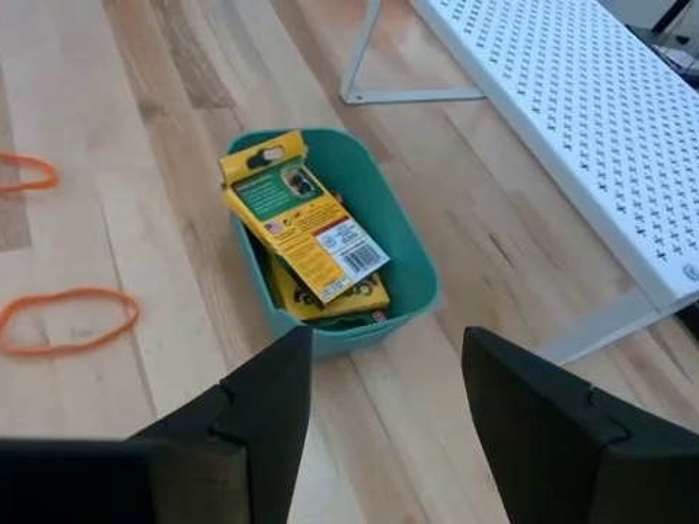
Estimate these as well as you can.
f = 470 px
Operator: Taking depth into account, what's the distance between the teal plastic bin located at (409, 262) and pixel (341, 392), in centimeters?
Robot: 9.5 centimeters
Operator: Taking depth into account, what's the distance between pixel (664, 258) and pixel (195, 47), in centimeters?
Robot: 42.1 centimeters
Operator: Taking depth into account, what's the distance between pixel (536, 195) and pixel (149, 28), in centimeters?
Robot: 40.9 centimeters
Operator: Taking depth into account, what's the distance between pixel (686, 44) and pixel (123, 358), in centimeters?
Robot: 405.1 centimeters
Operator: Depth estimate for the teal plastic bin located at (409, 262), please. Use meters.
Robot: 0.318 meters
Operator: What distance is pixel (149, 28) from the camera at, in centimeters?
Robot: 44.3 centimeters
